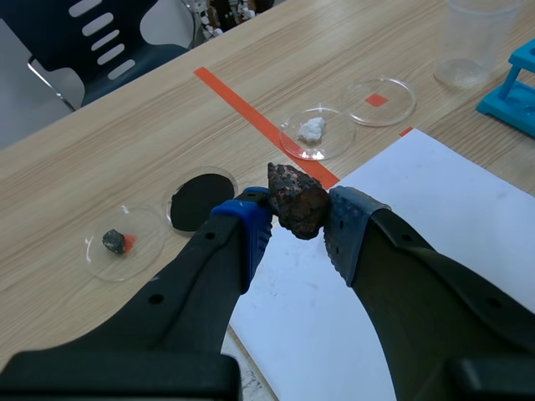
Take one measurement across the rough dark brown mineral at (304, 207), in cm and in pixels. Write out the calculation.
Actual size ≈ 2.8 cm
Edge pixels: (268, 188), (325, 218)
Size in pixels = √((325 − 268)² + (218 − 188)²) = 64 px
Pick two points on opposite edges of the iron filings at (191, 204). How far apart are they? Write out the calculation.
Actual size ≈ 8.0 cm
Edge pixels: (171, 223), (223, 176)
Size in pixels = √((223 − 171)² + (223 − 176)²) = 70 px
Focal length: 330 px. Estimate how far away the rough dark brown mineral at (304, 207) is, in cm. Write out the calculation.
Distance = focal length × actual size / size in pixels = 330 × 2.8 / 64 = 14.4 cm
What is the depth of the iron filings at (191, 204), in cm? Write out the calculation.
Distance = focal length × actual size / size in pixels = 330 × 8.0 / 70 = 37.7 cm
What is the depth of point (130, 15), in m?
1.087
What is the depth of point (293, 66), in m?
0.498
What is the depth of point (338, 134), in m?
0.402
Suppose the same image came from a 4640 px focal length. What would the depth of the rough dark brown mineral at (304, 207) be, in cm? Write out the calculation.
Distance = focal length × actual size / size in pixels = 4640 × 2.8 / 64 = 203.0 cm
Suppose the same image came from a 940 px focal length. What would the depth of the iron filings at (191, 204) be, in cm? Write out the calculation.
Distance = focal length × actual size / size in pixels = 940 × 8.0 / 70 = 107.4 cm
